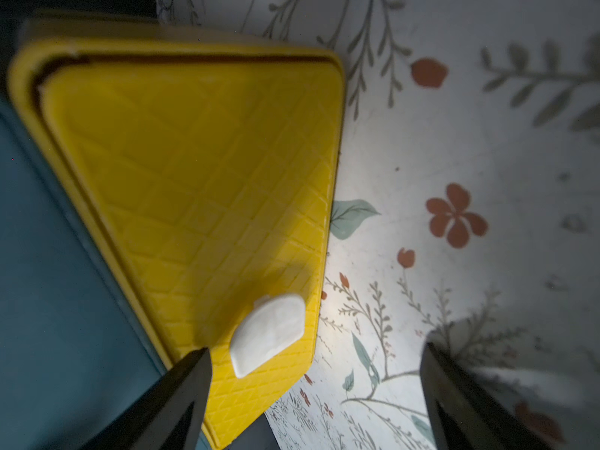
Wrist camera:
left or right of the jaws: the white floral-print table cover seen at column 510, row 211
right

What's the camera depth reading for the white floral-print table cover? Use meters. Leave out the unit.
0.059

